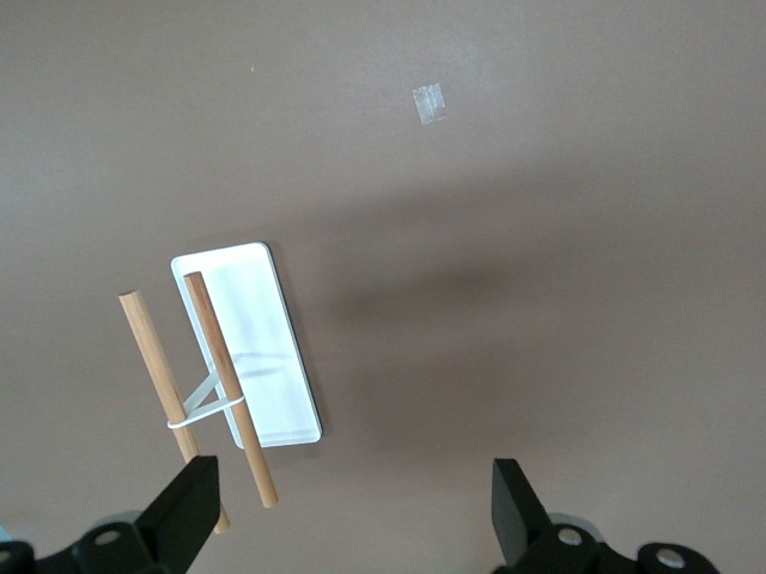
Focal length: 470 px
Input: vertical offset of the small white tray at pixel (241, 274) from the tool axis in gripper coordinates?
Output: The up/down move of the end effector in its own frame that lines it up with the small white tray at pixel (241, 274) is 53 mm up.
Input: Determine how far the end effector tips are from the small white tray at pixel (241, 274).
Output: About 354 mm from the small white tray at pixel (241, 274).
